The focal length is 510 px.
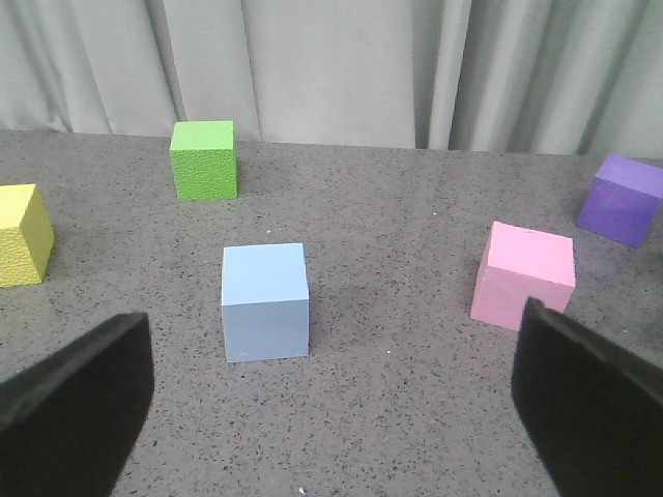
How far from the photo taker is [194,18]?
0.540 m

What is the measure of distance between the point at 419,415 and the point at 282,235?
21.9cm

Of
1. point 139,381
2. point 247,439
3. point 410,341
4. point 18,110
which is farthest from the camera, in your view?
point 18,110

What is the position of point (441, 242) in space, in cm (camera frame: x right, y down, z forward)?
(10.7, 1.7, 49.6)

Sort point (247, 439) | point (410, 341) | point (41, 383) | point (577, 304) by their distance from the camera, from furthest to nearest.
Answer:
1. point (577, 304)
2. point (410, 341)
3. point (247, 439)
4. point (41, 383)

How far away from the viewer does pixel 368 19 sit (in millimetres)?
555

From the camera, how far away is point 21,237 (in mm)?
399

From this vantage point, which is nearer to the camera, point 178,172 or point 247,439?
point 247,439

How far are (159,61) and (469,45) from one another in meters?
0.363

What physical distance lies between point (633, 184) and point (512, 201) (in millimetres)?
116

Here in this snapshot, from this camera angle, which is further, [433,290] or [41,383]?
[433,290]

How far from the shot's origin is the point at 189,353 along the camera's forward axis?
37.9 cm

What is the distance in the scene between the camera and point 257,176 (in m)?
0.576

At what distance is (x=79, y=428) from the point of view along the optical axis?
0.072 meters

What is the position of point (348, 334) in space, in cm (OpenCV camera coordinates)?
(1.3, 8.6, 39.8)

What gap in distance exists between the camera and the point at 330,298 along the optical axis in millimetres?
429

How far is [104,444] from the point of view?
0.258 feet

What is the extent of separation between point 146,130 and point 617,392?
0.642 metres

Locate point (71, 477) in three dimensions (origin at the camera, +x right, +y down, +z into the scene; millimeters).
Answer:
(-36, 35, 71)

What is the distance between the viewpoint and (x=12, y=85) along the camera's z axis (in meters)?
0.601

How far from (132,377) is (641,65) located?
69.8cm

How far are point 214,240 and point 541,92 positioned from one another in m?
0.446

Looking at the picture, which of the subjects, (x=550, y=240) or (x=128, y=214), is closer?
(x=550, y=240)
